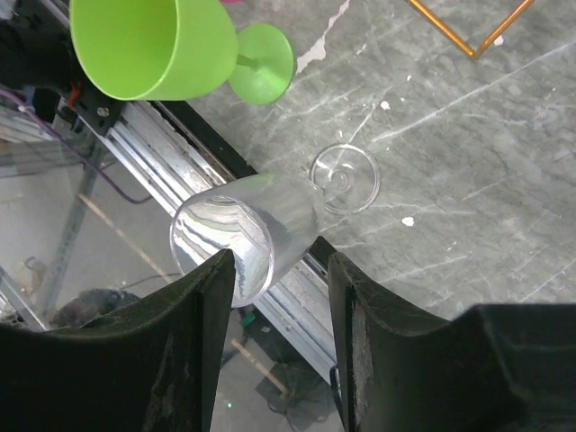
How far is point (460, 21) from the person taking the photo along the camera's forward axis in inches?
10.81

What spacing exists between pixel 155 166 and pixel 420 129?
303 mm

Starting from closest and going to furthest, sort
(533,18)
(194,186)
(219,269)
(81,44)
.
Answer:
(219,269)
(81,44)
(533,18)
(194,186)

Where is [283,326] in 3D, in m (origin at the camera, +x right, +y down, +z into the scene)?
(-0.013, 0.130, 0.407)

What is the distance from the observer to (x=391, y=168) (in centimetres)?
32.2

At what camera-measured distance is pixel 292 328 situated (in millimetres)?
404

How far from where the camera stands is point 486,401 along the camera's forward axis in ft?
0.120

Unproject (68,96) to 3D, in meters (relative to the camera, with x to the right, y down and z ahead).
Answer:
(-0.284, -0.147, 0.440)

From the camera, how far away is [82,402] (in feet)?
0.159

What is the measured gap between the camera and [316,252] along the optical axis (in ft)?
1.233

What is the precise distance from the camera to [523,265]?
0.978 ft

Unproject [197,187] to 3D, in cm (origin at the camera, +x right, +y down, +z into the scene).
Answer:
(-11.3, -3.0, 41.0)

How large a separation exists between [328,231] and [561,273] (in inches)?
7.91

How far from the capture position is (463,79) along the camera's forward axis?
283mm

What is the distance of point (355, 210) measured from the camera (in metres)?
0.344

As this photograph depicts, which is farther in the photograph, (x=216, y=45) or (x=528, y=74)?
(x=528, y=74)

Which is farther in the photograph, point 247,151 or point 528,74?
point 247,151

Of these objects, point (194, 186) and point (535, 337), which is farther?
point (194, 186)

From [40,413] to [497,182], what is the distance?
323 millimetres

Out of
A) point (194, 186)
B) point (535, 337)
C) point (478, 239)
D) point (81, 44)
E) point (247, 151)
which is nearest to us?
point (535, 337)

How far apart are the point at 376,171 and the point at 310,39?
0.443 feet

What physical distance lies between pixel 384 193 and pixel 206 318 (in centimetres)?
25.5

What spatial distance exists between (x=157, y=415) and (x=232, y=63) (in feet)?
0.774
